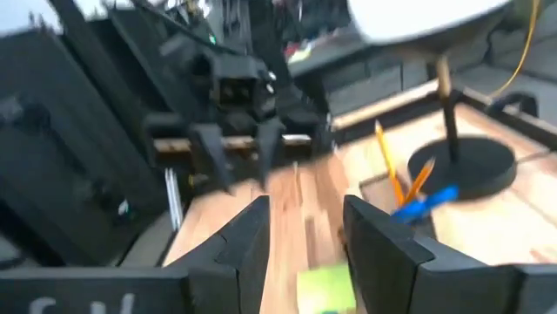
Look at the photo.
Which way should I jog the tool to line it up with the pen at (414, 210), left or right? Right
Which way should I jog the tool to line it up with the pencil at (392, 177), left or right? Right
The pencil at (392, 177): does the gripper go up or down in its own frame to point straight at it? Down
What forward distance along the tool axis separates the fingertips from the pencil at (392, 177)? 25.8 centimetres
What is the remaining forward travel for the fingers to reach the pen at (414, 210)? 11.7 centimetres
